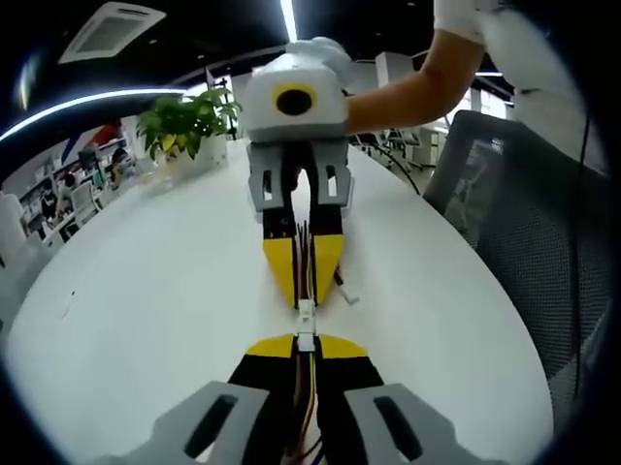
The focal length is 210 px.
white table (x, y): (146, 310)
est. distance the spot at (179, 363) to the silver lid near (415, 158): not found
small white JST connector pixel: (307, 340)
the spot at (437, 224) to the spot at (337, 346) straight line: 21.8 centimetres
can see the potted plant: yes
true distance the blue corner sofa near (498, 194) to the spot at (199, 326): blue corner sofa not visible
